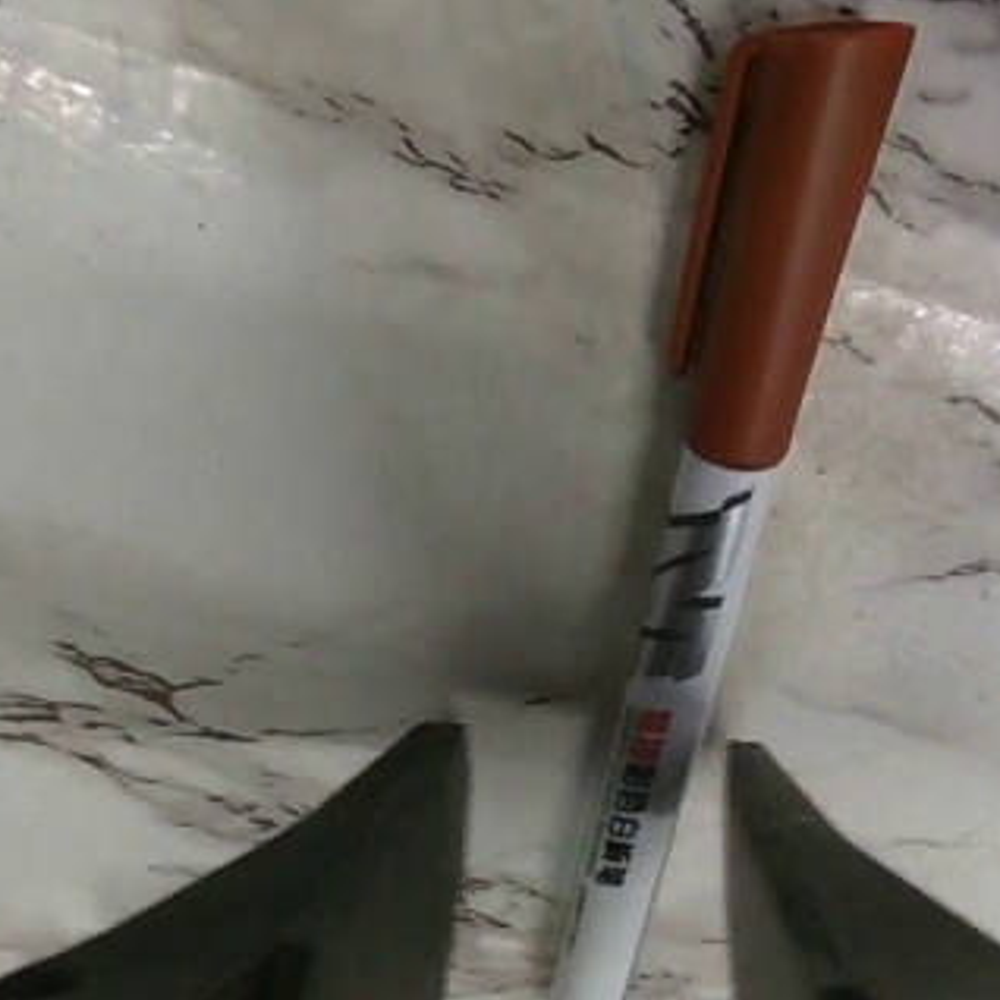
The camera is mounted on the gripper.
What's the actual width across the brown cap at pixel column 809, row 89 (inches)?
around 0.6 in
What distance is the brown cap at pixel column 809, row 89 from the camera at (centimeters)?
around 10.2 cm
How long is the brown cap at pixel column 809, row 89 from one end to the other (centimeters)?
around 4.0 cm
